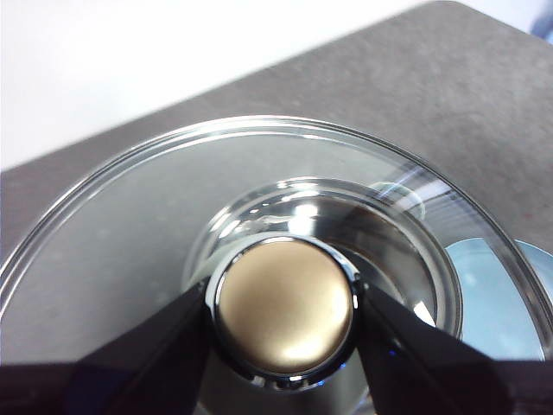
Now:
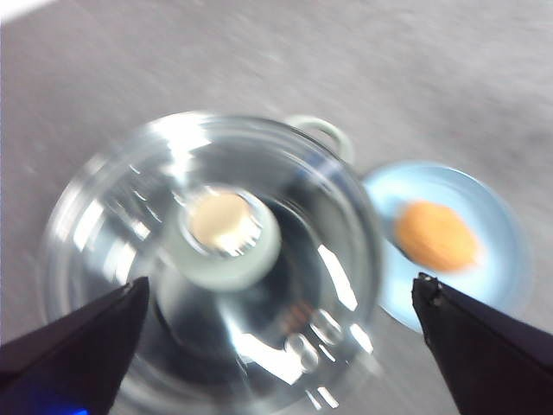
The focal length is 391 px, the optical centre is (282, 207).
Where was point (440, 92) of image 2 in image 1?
[513, 181]
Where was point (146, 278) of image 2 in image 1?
on the gripper
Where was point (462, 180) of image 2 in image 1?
[540, 257]
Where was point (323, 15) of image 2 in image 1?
[403, 117]
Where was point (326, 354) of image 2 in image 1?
hidden
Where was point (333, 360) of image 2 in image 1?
hidden
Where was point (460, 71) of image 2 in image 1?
[532, 164]
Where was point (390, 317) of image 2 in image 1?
hidden
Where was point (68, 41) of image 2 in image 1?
hidden
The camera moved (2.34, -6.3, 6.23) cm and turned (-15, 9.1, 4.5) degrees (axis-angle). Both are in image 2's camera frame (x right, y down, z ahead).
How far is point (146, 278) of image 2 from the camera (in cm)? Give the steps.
Match in image 1: it moves with the camera, so can't triangulate
Depth: about 13.0 cm
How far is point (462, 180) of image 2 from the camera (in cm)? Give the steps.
Match in image 1: (540, 257)
Lens distortion: small
Corrected for the turn = (540, 257) rotated by (15, -9.1, -4.5) degrees = (459, 137)
Parallax in y = 137 - 180 = -43 px
Pixels from centre = 137 - 207 = -70 px
Depth = (focal length * move down - pixels from centre * move ahead) / parallax = (391 * (-6.3) - (-70) * 6.23) / (-43) = (-2463.3 - (-436.1)) / (-43) = -2027.2 / (-43) = 47.1 cm
